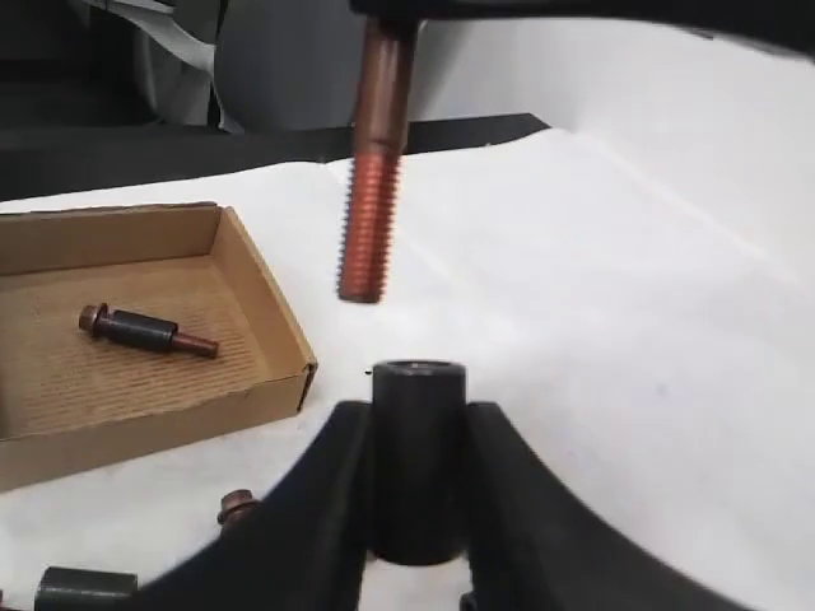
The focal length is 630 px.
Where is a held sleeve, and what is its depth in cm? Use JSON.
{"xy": [419, 484], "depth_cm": 10.8}
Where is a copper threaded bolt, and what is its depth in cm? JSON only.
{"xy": [372, 167], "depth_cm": 10.7}
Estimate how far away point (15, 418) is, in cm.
30.9
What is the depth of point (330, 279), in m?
0.459
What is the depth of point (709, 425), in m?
0.440
